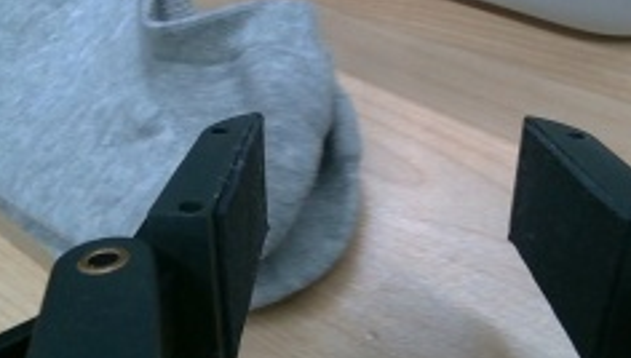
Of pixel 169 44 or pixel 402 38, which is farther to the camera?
pixel 402 38

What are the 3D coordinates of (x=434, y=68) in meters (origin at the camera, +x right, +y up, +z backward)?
(0.034, 0.032, -0.164)

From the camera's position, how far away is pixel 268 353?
12.3 cm

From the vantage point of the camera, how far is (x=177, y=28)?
0.429 ft

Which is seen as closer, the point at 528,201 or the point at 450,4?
the point at 528,201

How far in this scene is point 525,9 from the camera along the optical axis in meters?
0.166

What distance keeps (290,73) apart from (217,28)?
2.6 cm

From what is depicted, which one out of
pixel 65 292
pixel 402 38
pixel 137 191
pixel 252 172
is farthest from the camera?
pixel 402 38

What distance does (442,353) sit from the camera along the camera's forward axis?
0.385 feet

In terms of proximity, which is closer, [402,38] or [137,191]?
[137,191]

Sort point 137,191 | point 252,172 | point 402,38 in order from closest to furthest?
1. point 252,172
2. point 137,191
3. point 402,38

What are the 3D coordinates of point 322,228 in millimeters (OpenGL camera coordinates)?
(2, -10, -126)

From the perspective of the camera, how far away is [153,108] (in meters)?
0.144

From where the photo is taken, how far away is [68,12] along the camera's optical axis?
7.18 inches

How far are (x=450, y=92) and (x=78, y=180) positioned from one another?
0.097 meters

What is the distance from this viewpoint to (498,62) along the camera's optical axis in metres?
0.162

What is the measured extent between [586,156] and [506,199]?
0.188 ft

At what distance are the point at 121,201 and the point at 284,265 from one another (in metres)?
0.038

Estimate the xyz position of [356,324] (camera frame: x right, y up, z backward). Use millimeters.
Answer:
(9, -30, -123)

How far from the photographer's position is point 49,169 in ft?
0.465

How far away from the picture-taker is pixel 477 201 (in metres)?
0.137

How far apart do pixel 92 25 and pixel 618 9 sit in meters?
0.151

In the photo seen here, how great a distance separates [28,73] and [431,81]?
116 millimetres
